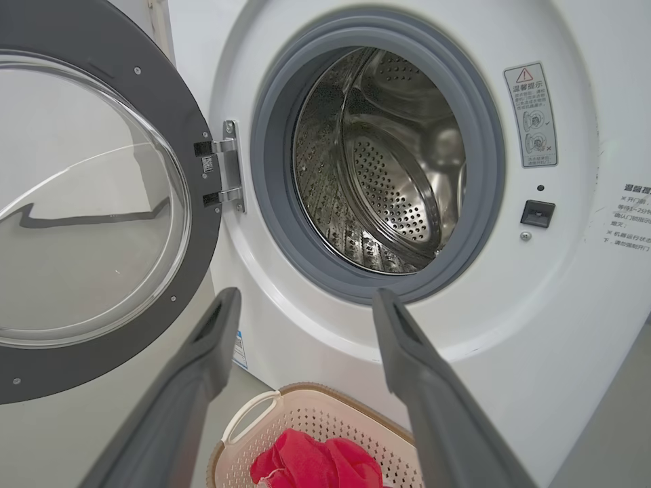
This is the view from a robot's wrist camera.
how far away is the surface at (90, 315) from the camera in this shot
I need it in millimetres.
423 mm
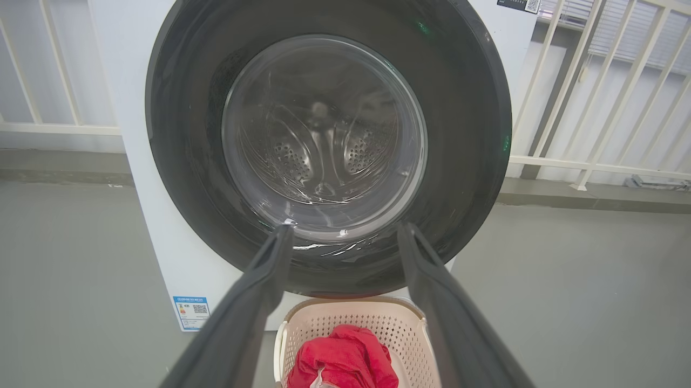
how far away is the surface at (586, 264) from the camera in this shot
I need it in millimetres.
1050 mm
